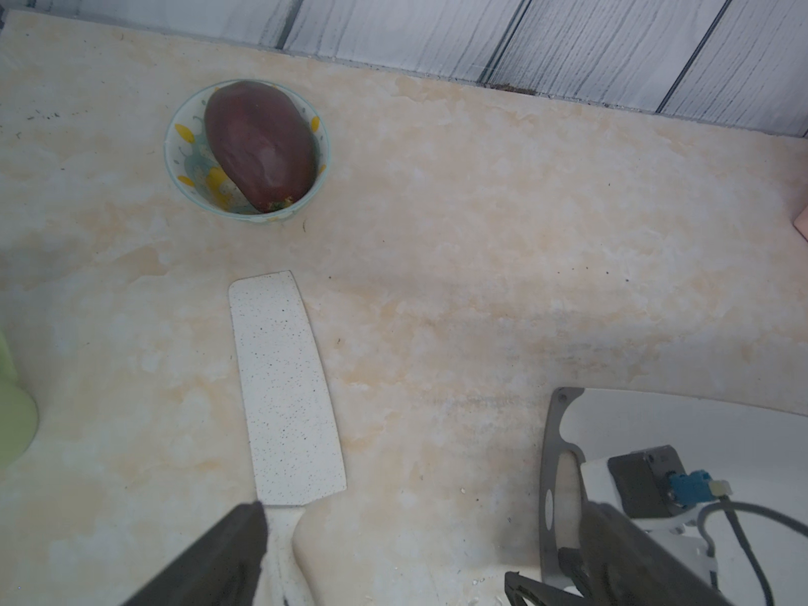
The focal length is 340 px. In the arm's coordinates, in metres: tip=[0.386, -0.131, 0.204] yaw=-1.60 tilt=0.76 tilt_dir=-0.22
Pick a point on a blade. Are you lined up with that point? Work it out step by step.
Blade: at (295, 447)
Where the gripper would land if lowered vertically: (367, 448)
Gap right in the image ≈ -0.056 m
Gap up in the image ≈ 0.002 m
Image right, in the arm's axes = (cos(yaw), sin(yaw)) = (cos(-1.60), sin(-1.60)) = (-0.029, -1.000)
Image up, in the arm's axes = (-sin(yaw), cos(yaw)) = (1.000, -0.029)
Move = gap right · image right + gap up · image up = -0.056 · (-0.029, -1.000) + 0.002 · (1.000, -0.029) = (0.004, 0.056) m
New position = tip + move = (0.386, -0.131) + (0.004, 0.056) = (0.390, -0.075) m
Distance to move = √(0.004² + 0.056²) = 0.056 m
Lined up (within 0.02 m)? 0.056 ≥ 0.02, so no
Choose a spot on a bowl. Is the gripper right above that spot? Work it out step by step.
Bowl: at (197, 175)
Where the gripper would land if lowered vertically: (367, 448)
Gap right in the image ≈ -0.143 m
Gap up in the image ≈ 0.194 m
Image right, in the arm's axes = (cos(yaw), sin(yaw)) = (cos(-1.60), sin(-1.60)) = (-0.029, -1.000)
Image up, in the arm's axes = (-sin(yaw), cos(yaw)) = (1.000, -0.029)
Move = gap right · image right + gap up · image up = -0.143 · (-0.029, -1.000) + 0.194 · (1.000, -0.029) = (0.198, 0.137) m
New position = tip + move = (0.386, -0.131) + (0.198, 0.137) = (0.584, 0.006) m
Distance to move = √(0.198² + 0.137²) = 0.241 m
Lined up (within 0.02 m)? 0.241 ≥ 0.02, so no
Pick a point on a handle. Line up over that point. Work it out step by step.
Handle: at (292, 582)
Where the gripper would land if lowered vertically: (367, 448)
Gap right in the image ≈ -0.052 m
Gap up in the image ≈ -0.083 m
Image right, in the arm's axes = (cos(yaw), sin(yaw)) = (cos(-1.60), sin(-1.60)) = (-0.029, -1.000)
Image up, in the arm's axes = (-sin(yaw), cos(yaw)) = (1.000, -0.029)
Move = gap right · image right + gap up · image up = -0.052 · (-0.029, -1.000) + (-0.083) · (1.000, -0.029) = (-0.081, 0.054) m
New position = tip + move = (0.386, -0.131) + (-0.081, 0.054) = (0.305, -0.077) m
Distance to move = √((-0.081)² + 0.054²) = 0.097 m
Lined up before the move (within 0.02 m)? 0.097 ≥ 0.02, so no
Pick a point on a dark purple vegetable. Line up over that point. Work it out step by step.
Dark purple vegetable: at (258, 131)
Where the gripper would land if lowered vertically: (367, 448)
Gap right in the image ≈ -0.089 m
Gap up in the image ≈ 0.204 m
Image right, in the arm's axes = (cos(yaw), sin(yaw)) = (cos(-1.60), sin(-1.60)) = (-0.029, -1.000)
Image up, in the arm's axes = (-sin(yaw), cos(yaw)) = (1.000, -0.029)
Move = gap right · image right + gap up · image up = -0.089 · (-0.029, -1.000) + 0.204 · (1.000, -0.029) = (0.207, 0.083) m
New position = tip + move = (0.386, -0.131) + (0.207, 0.083) = (0.593, -0.048) m
Distance to move = √(0.207² + 0.083²) = 0.223 m
Lined up before the move (within 0.02 m)? 0.223 ≥ 0.02, so no
